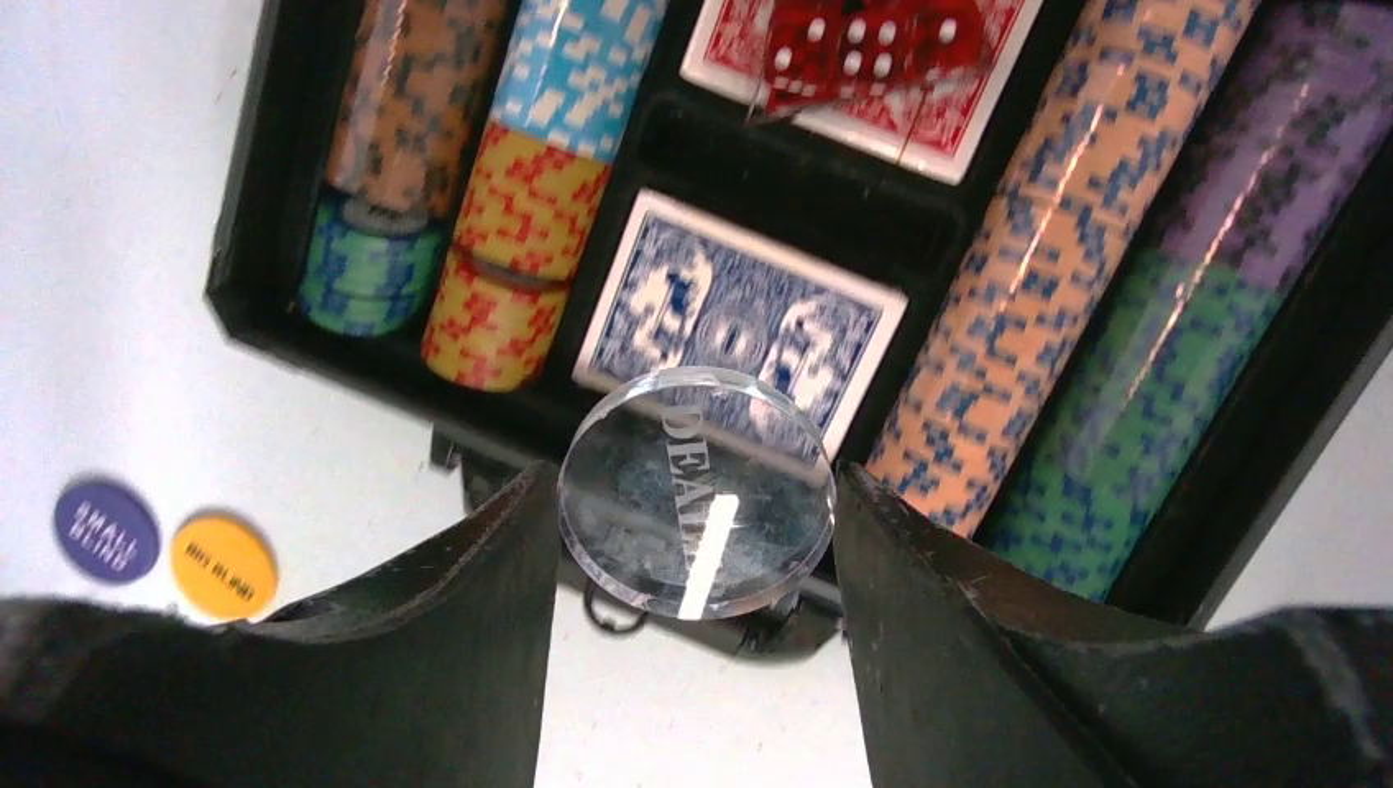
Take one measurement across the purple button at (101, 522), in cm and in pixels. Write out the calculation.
Actual span: about 4.7 cm
Edges: (77, 484), (136, 579)
Span in pixels = sqrt((136 - 77)^2 + (579 - 484)^2) = 112 px
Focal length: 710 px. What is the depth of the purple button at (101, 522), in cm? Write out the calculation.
Depth = focal length * actual span / span in pixels = 710 * 4.7 / 112 = 29.8 cm
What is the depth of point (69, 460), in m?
0.299
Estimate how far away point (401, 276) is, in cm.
22.4
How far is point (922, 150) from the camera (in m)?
0.208
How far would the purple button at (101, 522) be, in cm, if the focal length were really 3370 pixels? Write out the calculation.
Depth = focal length * actual span / span in pixels = 3370 * 4.7 / 112 = 141.4 cm
